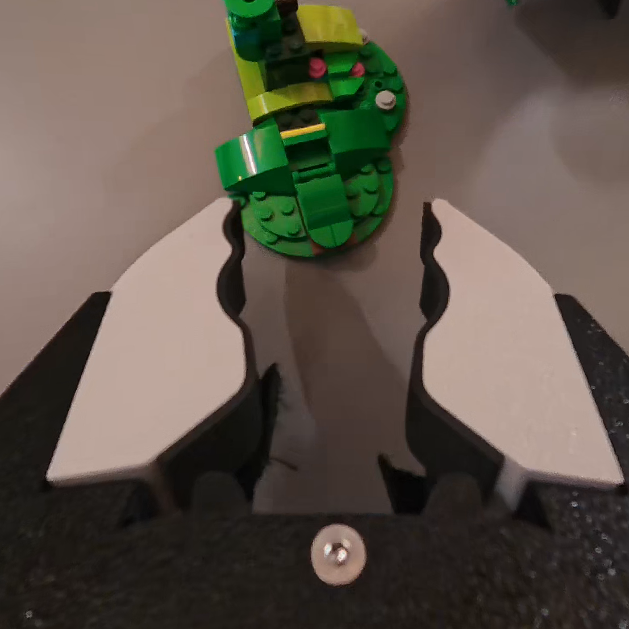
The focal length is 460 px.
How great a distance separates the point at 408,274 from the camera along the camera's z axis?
0.17 meters

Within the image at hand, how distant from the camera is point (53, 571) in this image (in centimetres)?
5.8

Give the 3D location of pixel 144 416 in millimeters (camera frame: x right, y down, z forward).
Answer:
(-25, 14, 73)

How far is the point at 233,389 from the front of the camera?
0.08 metres

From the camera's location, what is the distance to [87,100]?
6.62 inches

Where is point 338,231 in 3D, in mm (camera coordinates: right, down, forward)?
(9, -30, 154)

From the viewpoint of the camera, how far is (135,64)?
0.559 feet

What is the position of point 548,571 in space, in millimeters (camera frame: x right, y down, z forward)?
(25, 26, 53)

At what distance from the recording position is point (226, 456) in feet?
0.25

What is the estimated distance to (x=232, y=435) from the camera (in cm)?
7.6

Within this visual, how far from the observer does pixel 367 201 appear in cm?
16.3

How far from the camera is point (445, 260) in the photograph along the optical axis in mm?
99
